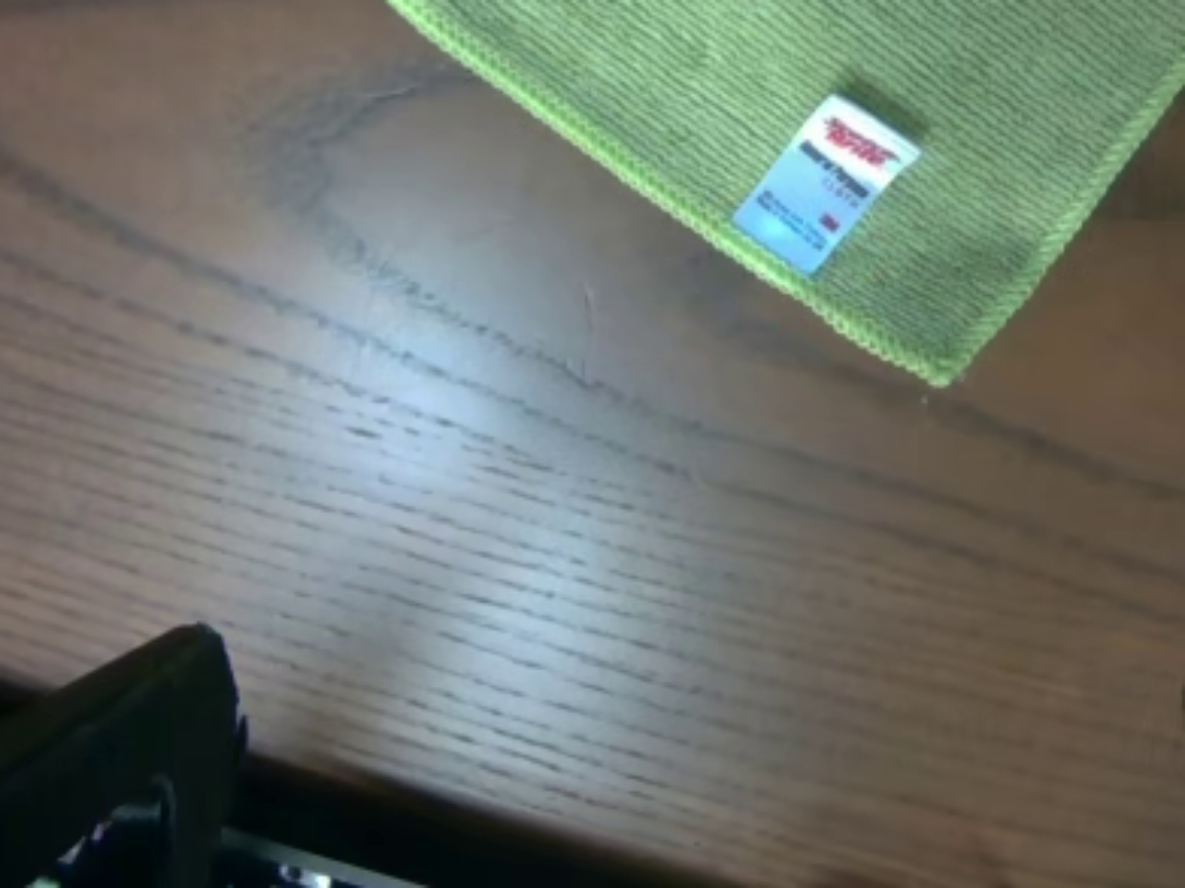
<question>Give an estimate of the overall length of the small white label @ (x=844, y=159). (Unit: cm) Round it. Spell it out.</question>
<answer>three centimetres</answer>
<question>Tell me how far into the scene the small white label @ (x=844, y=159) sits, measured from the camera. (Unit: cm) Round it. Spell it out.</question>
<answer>twenty centimetres</answer>
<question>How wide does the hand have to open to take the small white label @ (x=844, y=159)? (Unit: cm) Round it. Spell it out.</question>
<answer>two centimetres</answer>
